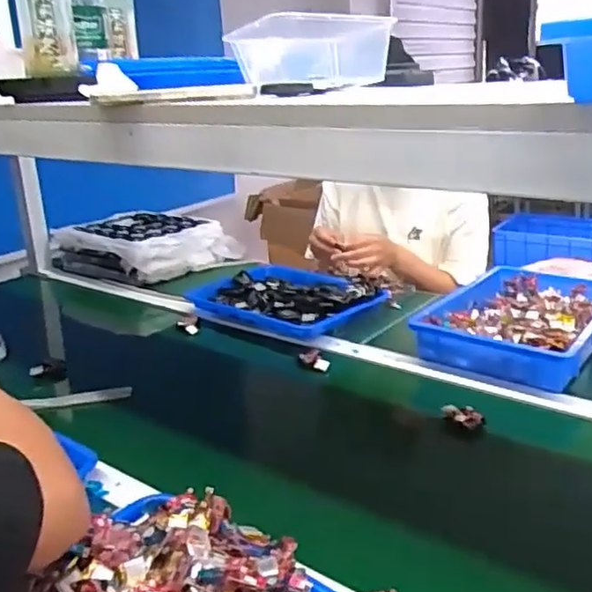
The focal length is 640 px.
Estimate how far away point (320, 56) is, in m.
0.644
